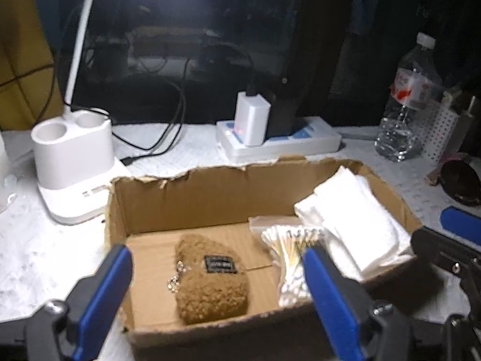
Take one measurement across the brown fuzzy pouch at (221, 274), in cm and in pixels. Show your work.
Physical span ~ 5.5 cm
Opposite edges: (175, 281), (246, 271)
Apparent span = sqrt((246 - 175)**2 + (281 - 271)**2) = 72 px
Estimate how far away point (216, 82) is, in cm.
46.2
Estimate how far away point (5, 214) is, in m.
0.249
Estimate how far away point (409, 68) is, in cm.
35.0
